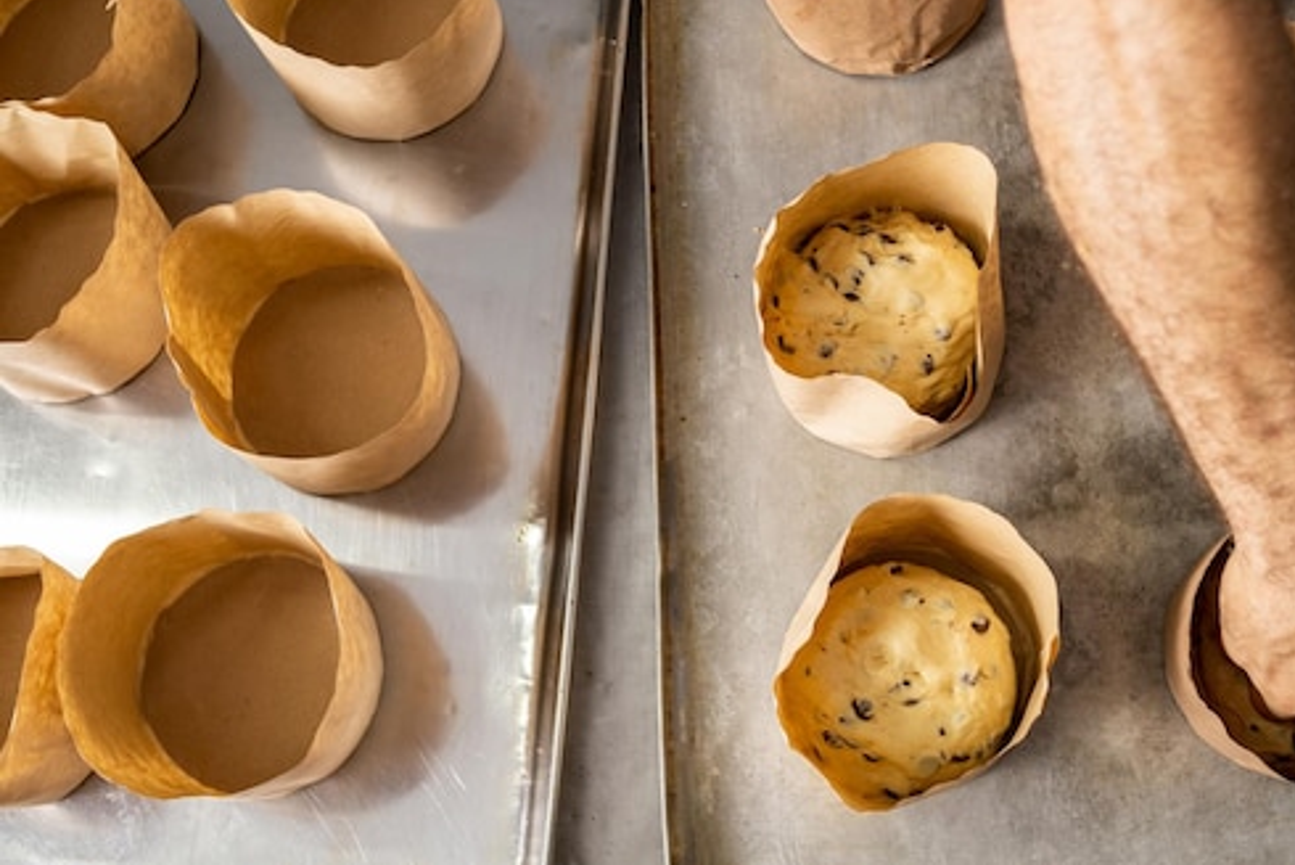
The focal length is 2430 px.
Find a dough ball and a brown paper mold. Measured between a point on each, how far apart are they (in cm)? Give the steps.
Dough ball: at (899, 683), depth ≈ 98.6 cm
Brown paper mold: at (218, 659), depth ≈ 102.4 cm
Offset across the image ≈ 28.7 cm
Depth offset = 102.4 − 98.6 = 3.8 cm
Straight-line distance = √(offset across the image² + depth offset²) = √(28.7² + 3.8²) = 29.0 cm
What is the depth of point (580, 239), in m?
1.096
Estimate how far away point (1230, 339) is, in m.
0.821
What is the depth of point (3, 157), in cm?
106.0
